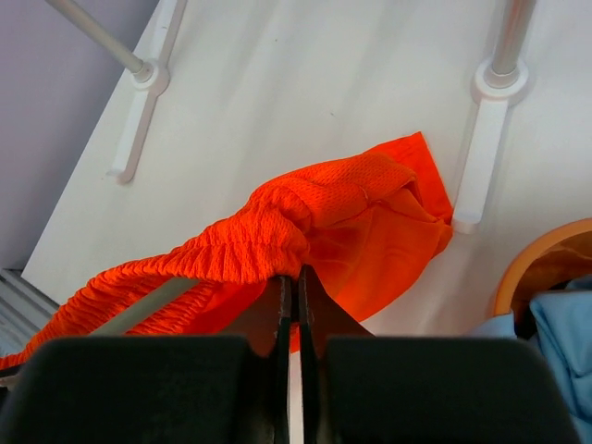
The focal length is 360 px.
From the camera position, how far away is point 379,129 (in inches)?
18.39

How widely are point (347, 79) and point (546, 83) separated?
0.238 m

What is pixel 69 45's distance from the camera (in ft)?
1.896

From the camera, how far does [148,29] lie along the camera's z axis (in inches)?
24.97

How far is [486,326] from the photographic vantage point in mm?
241

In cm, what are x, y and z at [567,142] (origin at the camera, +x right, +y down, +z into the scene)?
(29.6, -9.2, 39.6)

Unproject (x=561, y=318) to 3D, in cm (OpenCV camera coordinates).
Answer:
(20.4, 7.3, 28.0)

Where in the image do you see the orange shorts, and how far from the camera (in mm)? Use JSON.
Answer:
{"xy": [268, 237], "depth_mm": 129}

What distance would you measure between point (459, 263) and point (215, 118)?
39.9 centimetres

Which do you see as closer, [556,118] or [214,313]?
[214,313]

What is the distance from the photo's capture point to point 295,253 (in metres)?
0.135

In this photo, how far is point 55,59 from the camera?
0.567 meters

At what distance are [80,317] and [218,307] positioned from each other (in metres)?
0.066

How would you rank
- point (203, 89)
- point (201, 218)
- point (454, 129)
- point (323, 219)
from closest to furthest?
1. point (323, 219)
2. point (454, 129)
3. point (201, 218)
4. point (203, 89)

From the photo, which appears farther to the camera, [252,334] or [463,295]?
[463,295]

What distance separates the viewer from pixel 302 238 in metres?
0.138

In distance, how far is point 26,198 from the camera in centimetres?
61.5

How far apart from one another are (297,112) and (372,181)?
1.216 feet
